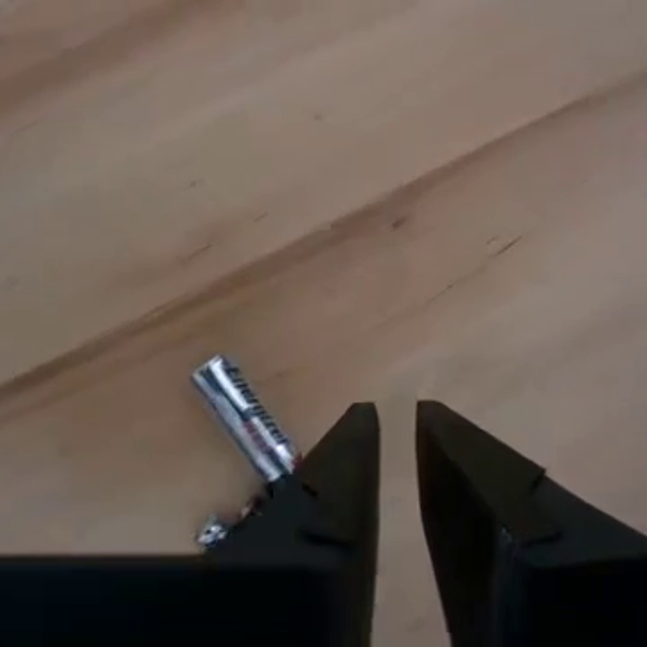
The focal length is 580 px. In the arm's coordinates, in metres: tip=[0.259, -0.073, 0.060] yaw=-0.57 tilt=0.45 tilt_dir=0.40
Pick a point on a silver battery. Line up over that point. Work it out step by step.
Silver battery: at (245, 417)
Going straight down, the gripper lands at: (313, 397)
Error right in the image ≈ -0.021 m
Error up in the image ≈ -0.004 m
Image right, in the arm's axes = (cos(yaw), sin(yaw)) = (cos(-0.57), sin(-0.57)) = (0.842, -0.540)
Image up, in the arm's axes = (-sin(yaw), cos(yaw)) = (0.540, 0.842)
Move = error right * image right + error up * image up = -0.021 * (0.842, -0.540) + (-0.004) * (0.540, 0.842) = (-0.020, 0.008) m
New position = tip + move = (0.259, -0.073) + (-0.020, 0.008) = (0.239, -0.065) m
Length of the move = sqrt((-0.020)^2 + 0.008^2) = 0.022 m
Lined up before the move (within 0.02 m)? 0.022 >= 0.02, so no
